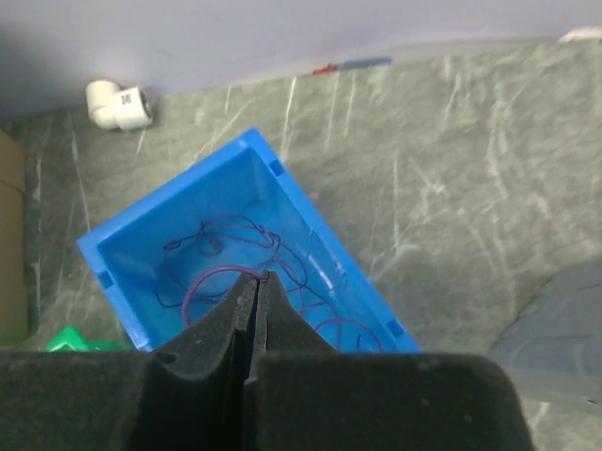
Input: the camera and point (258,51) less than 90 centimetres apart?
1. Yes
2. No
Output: 1. Yes
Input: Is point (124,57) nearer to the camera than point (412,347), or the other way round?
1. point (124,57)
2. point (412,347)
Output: 2. point (412,347)
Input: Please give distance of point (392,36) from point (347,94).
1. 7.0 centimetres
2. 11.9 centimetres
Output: 1. 7.0 centimetres
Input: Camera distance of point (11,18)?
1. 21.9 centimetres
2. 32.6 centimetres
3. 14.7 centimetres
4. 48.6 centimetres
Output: 2. 32.6 centimetres
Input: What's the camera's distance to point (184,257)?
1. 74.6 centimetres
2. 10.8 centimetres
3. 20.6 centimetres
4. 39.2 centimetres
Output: 4. 39.2 centimetres
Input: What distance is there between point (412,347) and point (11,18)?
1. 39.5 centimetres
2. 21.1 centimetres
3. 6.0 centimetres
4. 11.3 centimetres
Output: 1. 39.5 centimetres
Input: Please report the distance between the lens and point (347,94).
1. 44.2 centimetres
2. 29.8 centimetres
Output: 1. 44.2 centimetres
